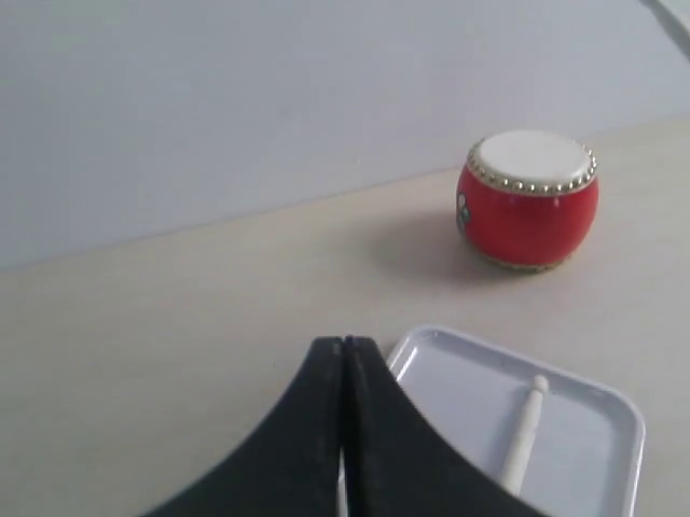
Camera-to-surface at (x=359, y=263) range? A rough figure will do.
23 inches.
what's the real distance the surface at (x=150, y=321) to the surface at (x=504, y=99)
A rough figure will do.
20 inches.
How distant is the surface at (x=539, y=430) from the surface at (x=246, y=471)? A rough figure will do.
15 inches.
